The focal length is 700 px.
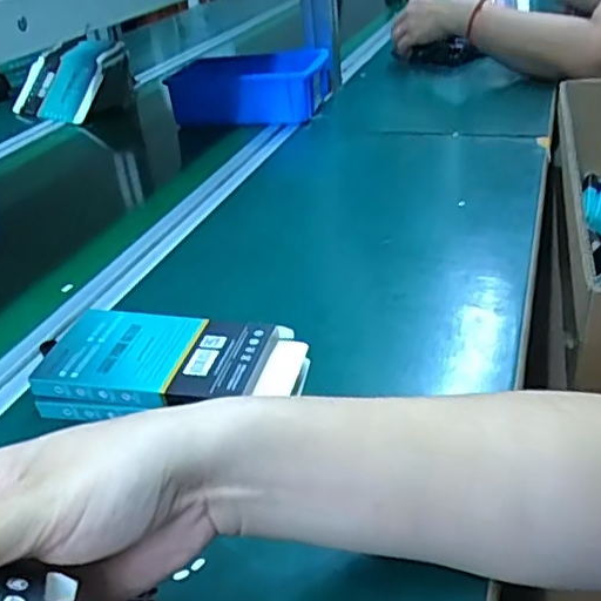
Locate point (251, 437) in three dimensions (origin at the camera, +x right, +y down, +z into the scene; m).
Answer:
(-0.019, 0.052, 0.266)

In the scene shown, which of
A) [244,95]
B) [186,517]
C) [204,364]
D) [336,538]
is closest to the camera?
[186,517]

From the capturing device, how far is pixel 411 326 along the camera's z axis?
1.579 feet

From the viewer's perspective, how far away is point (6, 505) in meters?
0.211

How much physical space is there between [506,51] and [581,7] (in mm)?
590

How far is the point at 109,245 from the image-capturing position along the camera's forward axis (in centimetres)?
113.7

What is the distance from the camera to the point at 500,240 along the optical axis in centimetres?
56.3

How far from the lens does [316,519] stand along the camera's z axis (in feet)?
0.884

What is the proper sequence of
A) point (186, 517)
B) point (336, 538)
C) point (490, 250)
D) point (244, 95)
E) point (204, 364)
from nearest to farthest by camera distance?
point (186, 517) → point (336, 538) → point (204, 364) → point (490, 250) → point (244, 95)

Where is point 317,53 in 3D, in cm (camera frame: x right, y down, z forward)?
(2.3, -34.1, 97.1)

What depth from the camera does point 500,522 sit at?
28.0 centimetres

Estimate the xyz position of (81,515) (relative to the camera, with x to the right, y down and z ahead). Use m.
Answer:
(-0.070, 0.069, 0.220)

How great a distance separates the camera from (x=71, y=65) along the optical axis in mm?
1016

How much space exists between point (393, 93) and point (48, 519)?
972 mm

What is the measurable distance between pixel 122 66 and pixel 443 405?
91.1 cm

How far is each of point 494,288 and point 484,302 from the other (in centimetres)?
1.9

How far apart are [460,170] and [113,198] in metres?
0.618

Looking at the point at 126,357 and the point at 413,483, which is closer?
the point at 413,483

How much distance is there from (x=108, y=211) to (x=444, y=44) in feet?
1.925

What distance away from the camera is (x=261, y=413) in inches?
10.72

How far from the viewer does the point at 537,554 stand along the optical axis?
0.285 metres

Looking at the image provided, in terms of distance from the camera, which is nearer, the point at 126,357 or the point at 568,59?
the point at 126,357

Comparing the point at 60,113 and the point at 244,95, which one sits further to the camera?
the point at 60,113
